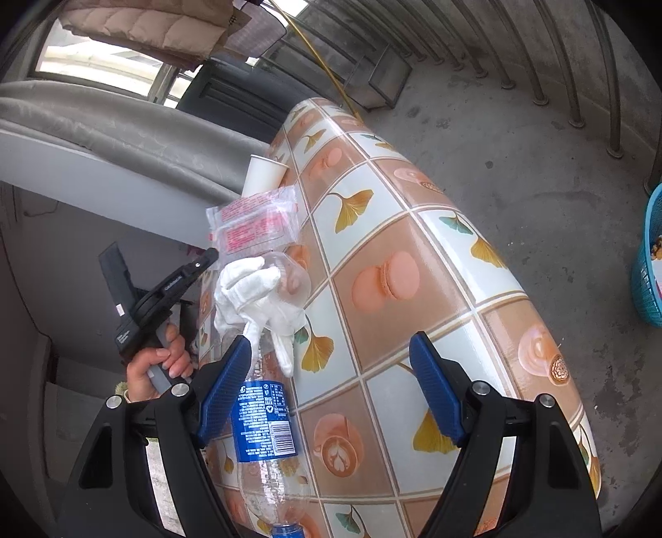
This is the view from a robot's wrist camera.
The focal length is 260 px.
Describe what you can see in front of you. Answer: A table with a patterned cover holds a clear plastic bottle, a white glove-like item, a clear packet with red printing and a white cup. On the left, a hand is holding a black gripper device. Behind the table there is a bare concrete floor with metal railings, and part of a blue basket shows at the right edge.
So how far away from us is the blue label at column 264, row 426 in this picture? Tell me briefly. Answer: Maybe 18 cm.
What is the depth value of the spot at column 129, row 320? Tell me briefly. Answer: Somewhere near 20 cm.
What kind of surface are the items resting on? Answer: They are on a table covered with a brown and white checked cloth printed with leaves and other pictures.
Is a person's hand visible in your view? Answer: Yes, on the left.
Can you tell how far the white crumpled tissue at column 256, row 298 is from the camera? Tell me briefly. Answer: Looks like 21 cm.
